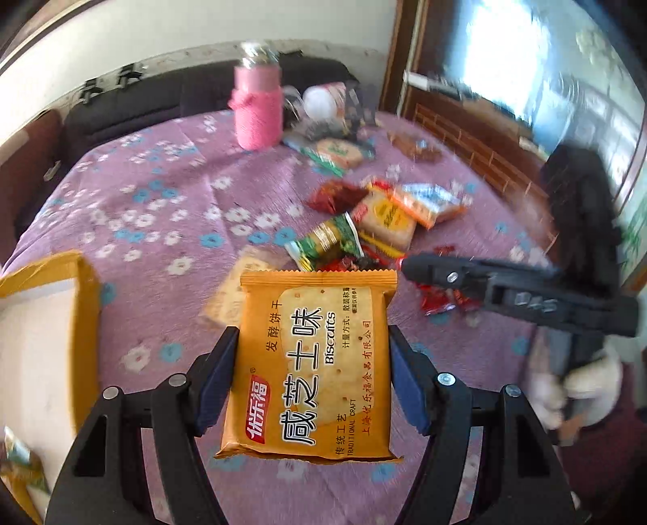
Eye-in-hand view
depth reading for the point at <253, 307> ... 11.2 cm
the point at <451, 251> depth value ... 25.5 cm
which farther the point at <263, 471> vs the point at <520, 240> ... the point at <520, 240>
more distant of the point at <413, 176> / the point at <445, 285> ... the point at <413, 176>
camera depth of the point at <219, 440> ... 12.7 cm
